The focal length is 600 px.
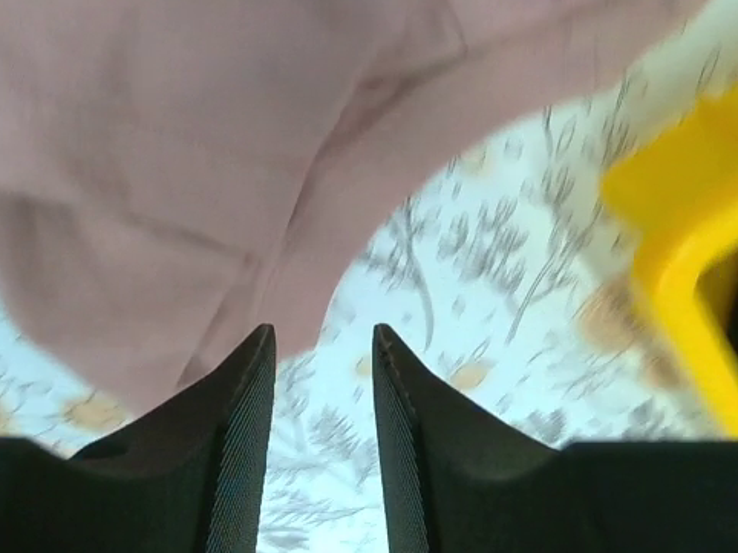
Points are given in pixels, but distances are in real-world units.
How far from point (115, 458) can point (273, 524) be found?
0.756 ft

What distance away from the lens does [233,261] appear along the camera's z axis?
187 millimetres

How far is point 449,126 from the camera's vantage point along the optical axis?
7.39 inches

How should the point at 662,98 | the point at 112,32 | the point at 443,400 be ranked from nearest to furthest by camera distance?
1. the point at 443,400
2. the point at 112,32
3. the point at 662,98

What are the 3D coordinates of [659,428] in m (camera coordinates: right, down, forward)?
(0.131, 0.068, 0.282)

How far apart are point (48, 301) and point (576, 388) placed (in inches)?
8.11

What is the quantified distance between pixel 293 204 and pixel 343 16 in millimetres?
56

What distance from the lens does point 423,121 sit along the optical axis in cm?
18.6

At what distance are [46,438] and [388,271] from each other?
15.0 centimetres

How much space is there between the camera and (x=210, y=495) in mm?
67

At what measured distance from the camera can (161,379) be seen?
0.653 ft

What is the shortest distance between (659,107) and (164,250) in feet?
0.53

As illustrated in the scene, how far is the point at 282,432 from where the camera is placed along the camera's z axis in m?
0.25

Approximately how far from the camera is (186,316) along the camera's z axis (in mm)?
191

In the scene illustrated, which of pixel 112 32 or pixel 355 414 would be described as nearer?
pixel 112 32

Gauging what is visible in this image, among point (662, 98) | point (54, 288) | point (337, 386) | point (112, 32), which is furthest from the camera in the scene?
point (337, 386)

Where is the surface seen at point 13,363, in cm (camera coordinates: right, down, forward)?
(-12.9, 3.2, 20.9)

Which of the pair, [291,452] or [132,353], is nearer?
[132,353]

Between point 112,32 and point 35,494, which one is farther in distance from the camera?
point 112,32

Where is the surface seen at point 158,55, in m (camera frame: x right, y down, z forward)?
(-0.057, -0.060, 0.158)

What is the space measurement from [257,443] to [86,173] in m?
0.10

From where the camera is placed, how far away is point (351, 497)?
27.6 centimetres

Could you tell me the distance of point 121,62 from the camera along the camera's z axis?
155 millimetres
